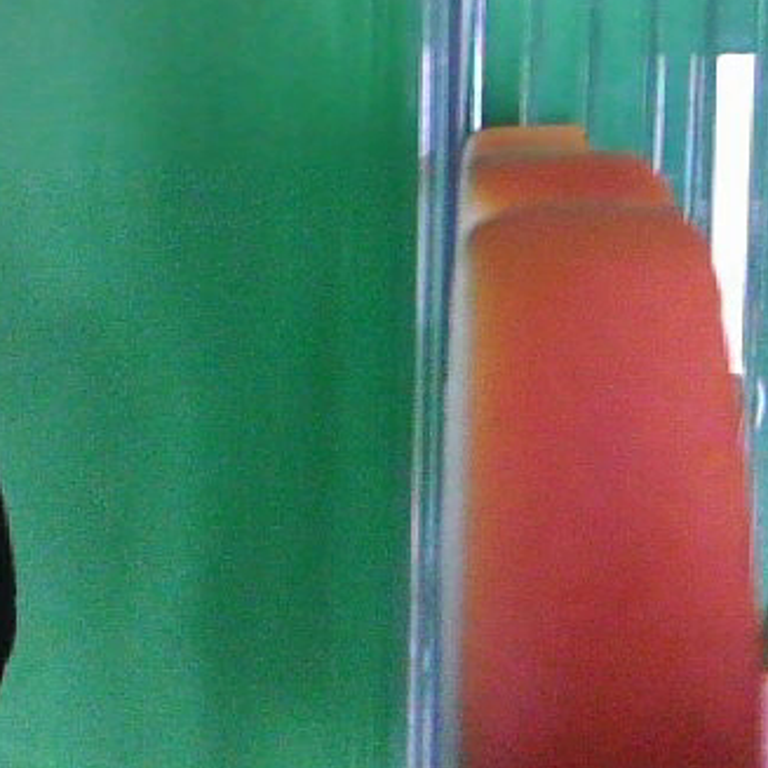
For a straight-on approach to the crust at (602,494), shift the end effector 0.8 cm right and 2.8 cm up.
